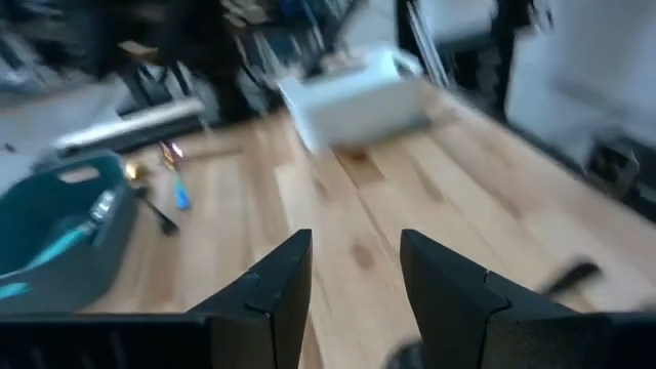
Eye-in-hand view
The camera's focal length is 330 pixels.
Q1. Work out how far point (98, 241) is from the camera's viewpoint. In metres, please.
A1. 0.353 meters

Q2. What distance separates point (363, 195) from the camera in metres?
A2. 0.409 meters

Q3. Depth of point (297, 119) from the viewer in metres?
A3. 0.495 meters

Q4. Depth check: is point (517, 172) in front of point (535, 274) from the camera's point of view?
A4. nope

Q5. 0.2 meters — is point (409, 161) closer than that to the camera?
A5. nope

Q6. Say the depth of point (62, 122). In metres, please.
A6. 3.092 meters

